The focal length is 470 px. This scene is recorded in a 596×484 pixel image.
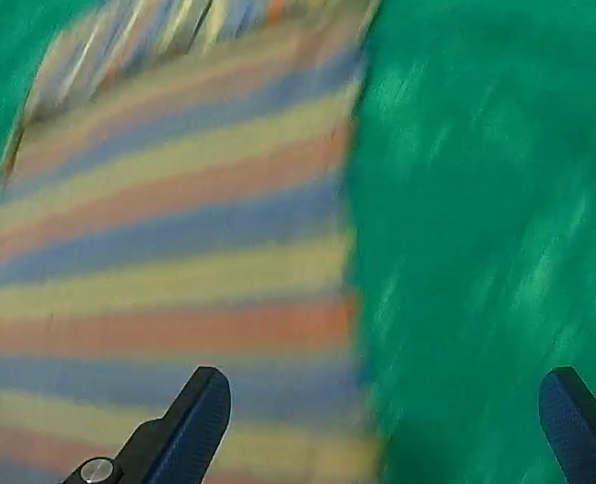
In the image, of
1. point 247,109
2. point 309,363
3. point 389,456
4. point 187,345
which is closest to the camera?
point 389,456

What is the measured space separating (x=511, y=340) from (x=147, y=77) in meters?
0.310

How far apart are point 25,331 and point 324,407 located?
0.243 metres

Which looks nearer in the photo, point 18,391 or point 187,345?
point 187,345

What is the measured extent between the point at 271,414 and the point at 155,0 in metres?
0.376

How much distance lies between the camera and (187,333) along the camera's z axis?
226 millimetres

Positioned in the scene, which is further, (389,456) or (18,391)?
(18,391)

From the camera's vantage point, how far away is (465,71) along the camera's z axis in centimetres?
20.7

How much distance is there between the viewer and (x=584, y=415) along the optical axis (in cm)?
7.9

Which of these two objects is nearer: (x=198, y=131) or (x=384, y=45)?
(x=384, y=45)

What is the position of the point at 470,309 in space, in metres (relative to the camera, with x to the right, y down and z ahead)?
(0.066, 0.026, 0.171)

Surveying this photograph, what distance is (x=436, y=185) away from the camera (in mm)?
196

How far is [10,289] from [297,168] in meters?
0.266

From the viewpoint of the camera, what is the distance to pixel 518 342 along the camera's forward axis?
157mm

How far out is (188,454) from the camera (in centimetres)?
8.9

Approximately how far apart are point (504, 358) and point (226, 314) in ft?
0.414

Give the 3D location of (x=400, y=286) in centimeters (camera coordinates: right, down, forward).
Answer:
(4.2, 1.8, 18.8)

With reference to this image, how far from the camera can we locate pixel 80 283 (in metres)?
0.282

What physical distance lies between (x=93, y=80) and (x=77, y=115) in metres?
0.038

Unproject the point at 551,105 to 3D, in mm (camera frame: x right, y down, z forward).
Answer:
(110, -62, 180)

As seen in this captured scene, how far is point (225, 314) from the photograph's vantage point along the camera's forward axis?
219 mm

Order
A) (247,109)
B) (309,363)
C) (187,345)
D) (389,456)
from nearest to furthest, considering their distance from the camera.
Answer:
1. (389,456)
2. (309,363)
3. (187,345)
4. (247,109)

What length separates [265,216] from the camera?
23.0 centimetres
